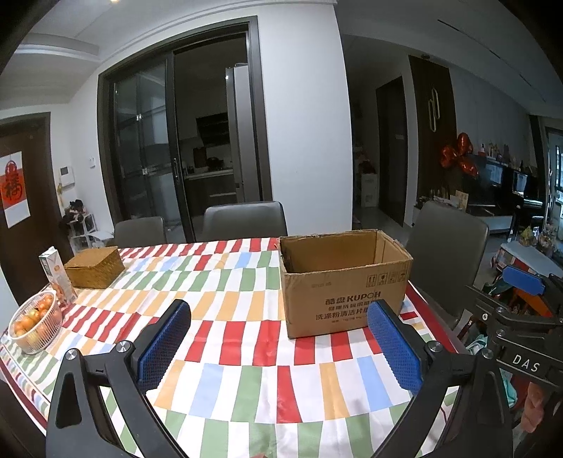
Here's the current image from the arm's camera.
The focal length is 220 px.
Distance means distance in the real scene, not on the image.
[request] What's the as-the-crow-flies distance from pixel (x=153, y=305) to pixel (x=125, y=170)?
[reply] 1.72 m
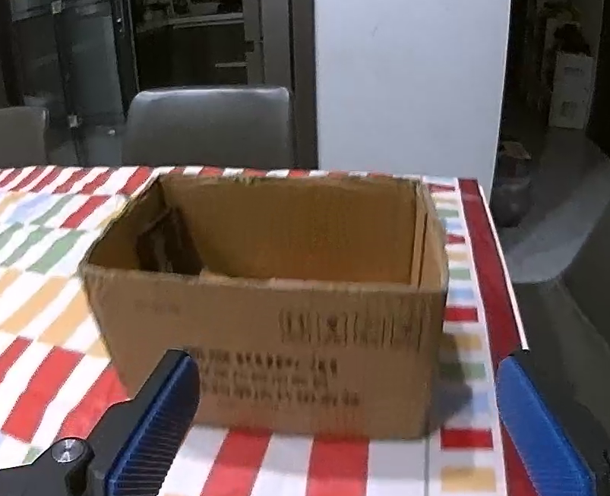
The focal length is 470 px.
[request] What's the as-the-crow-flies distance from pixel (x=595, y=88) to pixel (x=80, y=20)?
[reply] 3.27 m
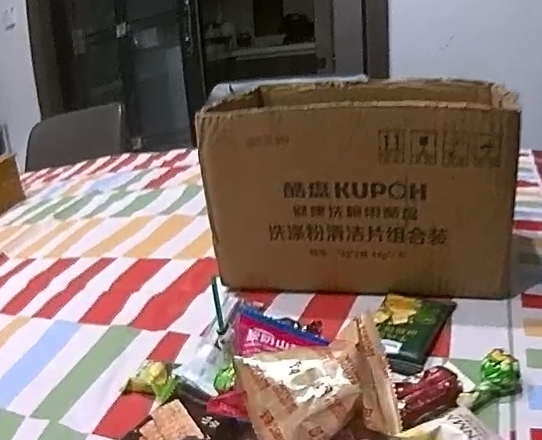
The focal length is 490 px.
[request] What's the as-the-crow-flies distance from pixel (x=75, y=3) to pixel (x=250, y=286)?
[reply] 2.07 m
